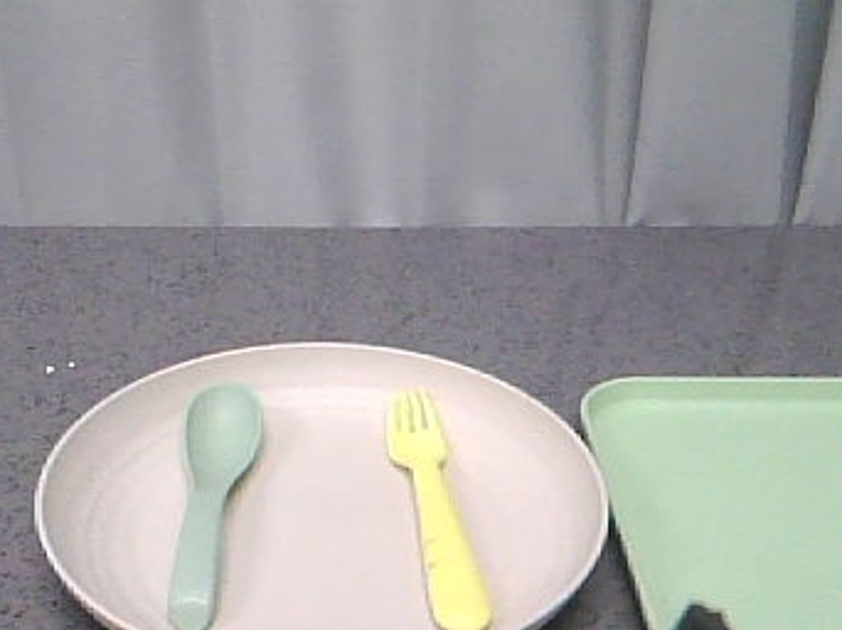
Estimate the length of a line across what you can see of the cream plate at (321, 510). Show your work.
True size ≈ 22.0 cm
Opposite edges: (35, 518), (606, 518)
Size in the image = 606 - 35 = 571 px
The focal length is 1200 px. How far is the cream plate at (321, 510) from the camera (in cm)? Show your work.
Depth = focal length × true size / size in the image = 1200 × 22.0 / 571 = 46.2 cm
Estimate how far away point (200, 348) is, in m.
0.641
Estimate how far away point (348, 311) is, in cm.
68.1
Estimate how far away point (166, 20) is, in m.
0.694
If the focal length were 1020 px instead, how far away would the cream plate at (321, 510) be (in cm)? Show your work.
Depth = focal length × true size / size in the image = 1020 × 22.0 / 571 = 39.3 cm
